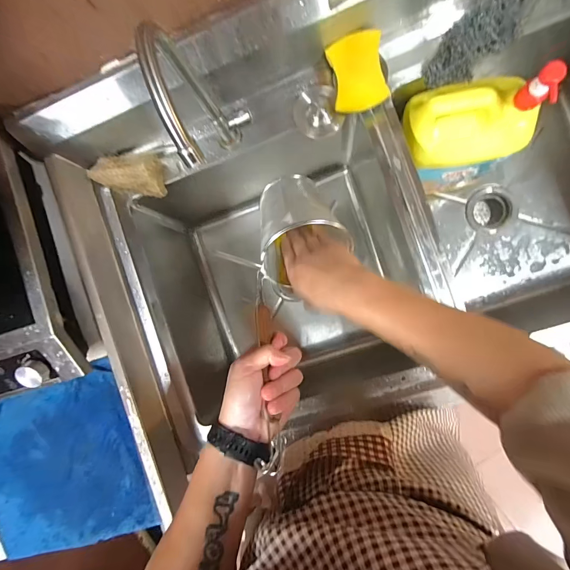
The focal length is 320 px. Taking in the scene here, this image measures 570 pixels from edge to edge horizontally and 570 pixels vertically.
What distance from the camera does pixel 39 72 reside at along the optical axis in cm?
48.5

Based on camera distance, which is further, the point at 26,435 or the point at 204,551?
the point at 26,435

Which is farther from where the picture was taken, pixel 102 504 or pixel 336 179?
pixel 336 179

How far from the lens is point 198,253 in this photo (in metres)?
0.853

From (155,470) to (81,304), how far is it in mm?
314

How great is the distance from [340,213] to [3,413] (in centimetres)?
83.3

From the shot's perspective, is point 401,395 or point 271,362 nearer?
point 271,362

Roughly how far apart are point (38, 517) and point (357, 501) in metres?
0.654

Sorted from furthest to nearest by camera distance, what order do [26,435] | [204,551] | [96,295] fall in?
[26,435]
[96,295]
[204,551]

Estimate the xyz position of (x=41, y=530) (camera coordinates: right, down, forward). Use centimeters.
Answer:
(-46.1, 46.5, 59.1)

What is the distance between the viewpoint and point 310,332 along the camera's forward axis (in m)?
0.839

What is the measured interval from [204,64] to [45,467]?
75.0 cm

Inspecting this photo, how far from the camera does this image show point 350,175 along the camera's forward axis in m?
0.799

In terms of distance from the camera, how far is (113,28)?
44.1 centimetres

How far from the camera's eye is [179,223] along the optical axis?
31.50 inches

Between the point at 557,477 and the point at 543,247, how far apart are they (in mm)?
719

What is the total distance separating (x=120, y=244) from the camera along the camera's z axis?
606 millimetres

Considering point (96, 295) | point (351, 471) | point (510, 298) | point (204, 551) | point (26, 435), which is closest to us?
point (204, 551)

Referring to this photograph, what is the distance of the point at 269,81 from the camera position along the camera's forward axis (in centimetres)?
54.8

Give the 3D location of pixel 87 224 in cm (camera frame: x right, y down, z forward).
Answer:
(-33.3, -10.1, 54.4)

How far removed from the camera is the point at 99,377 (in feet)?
1.860

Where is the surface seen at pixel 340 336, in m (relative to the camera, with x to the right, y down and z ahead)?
(0.138, 0.130, 0.811)

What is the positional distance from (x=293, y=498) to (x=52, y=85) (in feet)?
2.269
